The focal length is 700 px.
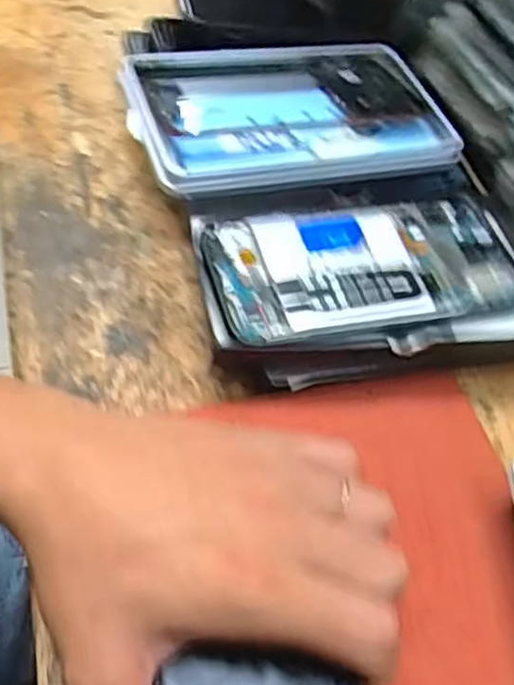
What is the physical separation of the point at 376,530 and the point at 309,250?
14.0 centimetres

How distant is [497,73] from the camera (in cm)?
39.0

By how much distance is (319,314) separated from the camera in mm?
320

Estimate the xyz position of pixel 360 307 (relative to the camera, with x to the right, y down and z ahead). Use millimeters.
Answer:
(48, -16, 326)

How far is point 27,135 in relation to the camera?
0.408 metres

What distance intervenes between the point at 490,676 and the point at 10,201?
323mm

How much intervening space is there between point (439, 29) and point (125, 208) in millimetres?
218

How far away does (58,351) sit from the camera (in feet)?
1.071

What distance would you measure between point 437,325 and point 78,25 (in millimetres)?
339

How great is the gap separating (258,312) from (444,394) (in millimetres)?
102

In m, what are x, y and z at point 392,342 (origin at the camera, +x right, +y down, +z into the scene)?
(0.062, 0.000, 0.321)

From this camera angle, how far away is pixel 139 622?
8.77 inches

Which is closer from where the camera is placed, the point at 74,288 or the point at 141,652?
the point at 141,652

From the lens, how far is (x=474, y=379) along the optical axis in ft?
1.173

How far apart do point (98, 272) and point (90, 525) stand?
0.535 feet

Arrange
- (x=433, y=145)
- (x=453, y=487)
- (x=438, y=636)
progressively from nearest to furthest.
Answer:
1. (x=438, y=636)
2. (x=453, y=487)
3. (x=433, y=145)

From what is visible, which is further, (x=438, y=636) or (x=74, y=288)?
(x=74, y=288)

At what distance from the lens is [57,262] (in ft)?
1.160

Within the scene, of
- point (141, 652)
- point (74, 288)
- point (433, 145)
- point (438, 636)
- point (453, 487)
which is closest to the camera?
point (141, 652)

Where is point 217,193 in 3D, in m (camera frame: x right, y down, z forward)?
(-0.021, -0.078, 0.366)

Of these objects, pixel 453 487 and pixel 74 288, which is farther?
pixel 74 288

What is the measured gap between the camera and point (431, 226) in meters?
0.363

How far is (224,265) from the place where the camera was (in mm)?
329
